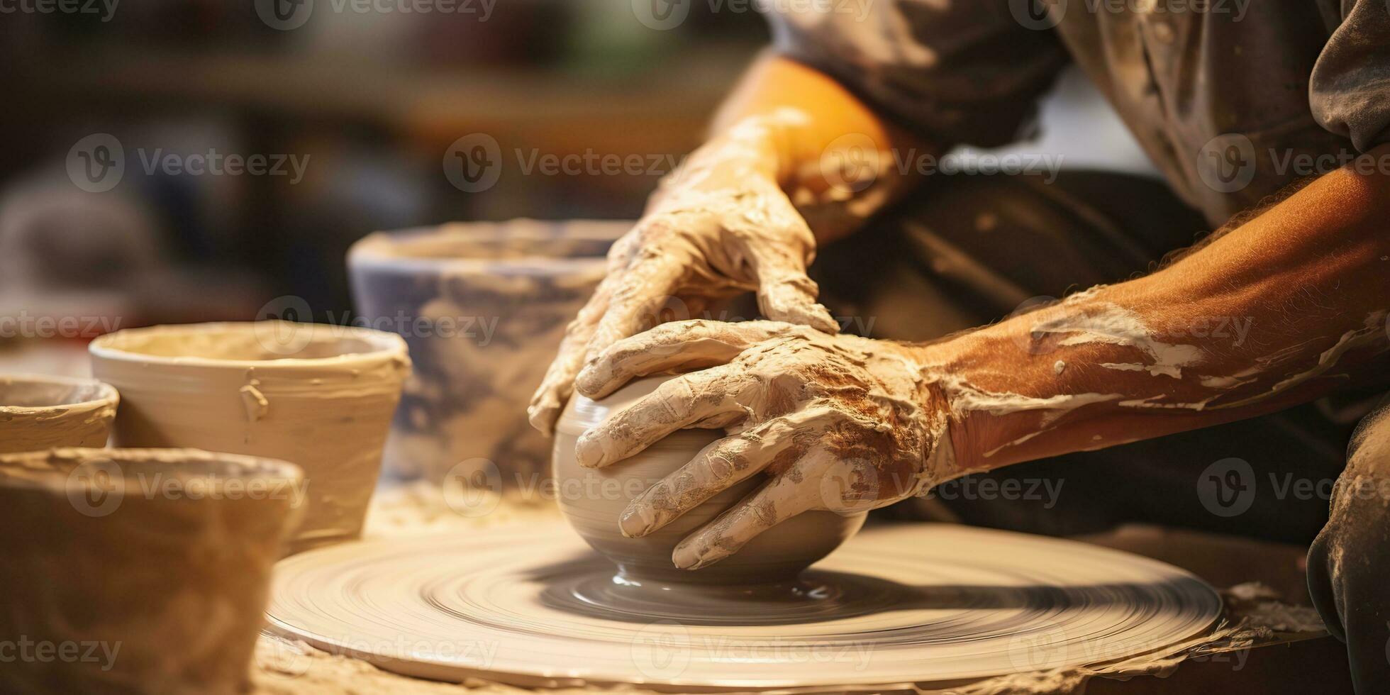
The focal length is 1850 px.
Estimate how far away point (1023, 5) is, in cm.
104.1
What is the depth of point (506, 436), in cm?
108.1
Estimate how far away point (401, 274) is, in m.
1.06
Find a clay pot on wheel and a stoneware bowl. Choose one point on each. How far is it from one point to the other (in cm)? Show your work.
Clay pot on wheel: pixel (652, 466), depth ≈ 77.4 cm
Stoneware bowl: pixel (266, 402), depth ≈ 87.5 cm
Gap in the image plane ≈ 18.6 cm
Depth gap = 87.5 − 77.4 = 10.1 cm
Distance = √(gap in the image plane² + depth gap²) = √(18.6² + 10.1²) = 21.2 cm
